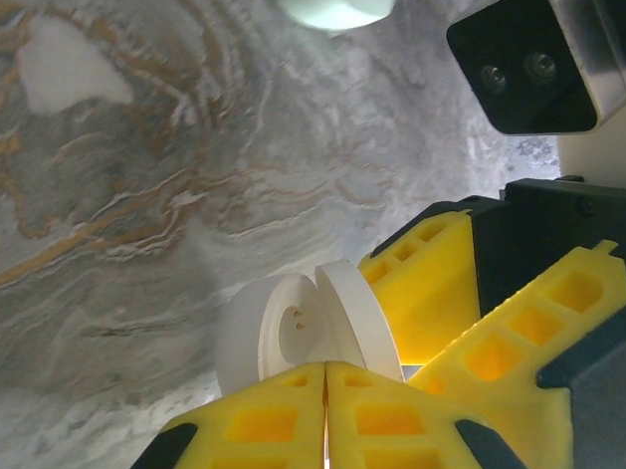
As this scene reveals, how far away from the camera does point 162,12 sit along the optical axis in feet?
0.316

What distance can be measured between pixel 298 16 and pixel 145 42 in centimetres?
6.2

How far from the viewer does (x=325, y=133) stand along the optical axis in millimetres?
159

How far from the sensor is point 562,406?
67 millimetres

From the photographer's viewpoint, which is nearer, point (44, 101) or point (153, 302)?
point (44, 101)

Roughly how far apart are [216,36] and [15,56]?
0.175 ft

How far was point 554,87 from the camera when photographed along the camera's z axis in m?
0.102

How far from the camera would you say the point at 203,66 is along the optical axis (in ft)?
0.351

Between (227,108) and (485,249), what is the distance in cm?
9.7

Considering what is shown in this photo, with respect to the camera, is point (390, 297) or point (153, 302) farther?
point (390, 297)

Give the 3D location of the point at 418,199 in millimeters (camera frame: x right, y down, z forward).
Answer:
(68, -23, 252)

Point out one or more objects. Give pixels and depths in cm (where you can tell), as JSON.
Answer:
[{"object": "white charging case", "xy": [284, 333], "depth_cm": 9.7}, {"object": "pale oval case", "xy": [333, 8]}]

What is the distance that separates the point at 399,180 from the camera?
225 mm

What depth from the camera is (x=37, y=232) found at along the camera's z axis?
0.075 meters

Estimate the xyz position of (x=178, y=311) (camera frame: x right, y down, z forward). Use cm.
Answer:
(-3.5, 2.0, 10.1)

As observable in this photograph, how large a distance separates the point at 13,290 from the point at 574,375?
102mm

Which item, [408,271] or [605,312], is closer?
[605,312]

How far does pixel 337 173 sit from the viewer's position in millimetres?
167
